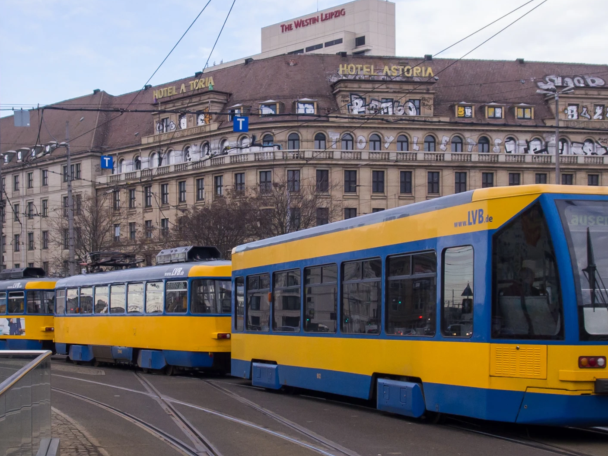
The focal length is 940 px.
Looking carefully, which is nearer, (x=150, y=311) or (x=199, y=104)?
(x=150, y=311)

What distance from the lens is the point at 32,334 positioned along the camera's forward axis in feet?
108

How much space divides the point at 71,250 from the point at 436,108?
1751 inches

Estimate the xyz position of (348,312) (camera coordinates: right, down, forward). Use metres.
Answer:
(0.70, 1.32, 14.69)

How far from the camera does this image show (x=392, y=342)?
13230 mm

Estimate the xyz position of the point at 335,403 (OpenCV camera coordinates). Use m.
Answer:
(0.54, 3.01, 16.12)

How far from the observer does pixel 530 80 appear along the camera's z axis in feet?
257

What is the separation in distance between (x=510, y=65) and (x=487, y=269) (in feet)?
236

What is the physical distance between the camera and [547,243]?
35.0 feet

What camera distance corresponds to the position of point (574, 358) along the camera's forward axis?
34.2 feet

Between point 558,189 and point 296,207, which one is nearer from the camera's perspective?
point 558,189

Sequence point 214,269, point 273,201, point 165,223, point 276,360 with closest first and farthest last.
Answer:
point 276,360
point 214,269
point 273,201
point 165,223

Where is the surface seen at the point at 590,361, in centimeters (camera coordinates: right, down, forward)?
(317, 148, 1046)

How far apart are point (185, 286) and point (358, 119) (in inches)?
1806

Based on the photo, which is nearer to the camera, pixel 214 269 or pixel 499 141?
pixel 214 269

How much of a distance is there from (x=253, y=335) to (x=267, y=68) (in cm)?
6093

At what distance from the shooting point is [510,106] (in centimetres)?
7685

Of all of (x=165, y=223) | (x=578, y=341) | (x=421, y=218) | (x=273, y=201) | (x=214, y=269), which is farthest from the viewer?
(x=165, y=223)

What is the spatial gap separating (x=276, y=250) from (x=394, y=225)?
4701 millimetres

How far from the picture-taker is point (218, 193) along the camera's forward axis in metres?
73.5

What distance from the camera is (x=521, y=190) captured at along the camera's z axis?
1085 centimetres

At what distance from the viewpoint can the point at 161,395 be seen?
1780cm

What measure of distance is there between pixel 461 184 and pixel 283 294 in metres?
59.0
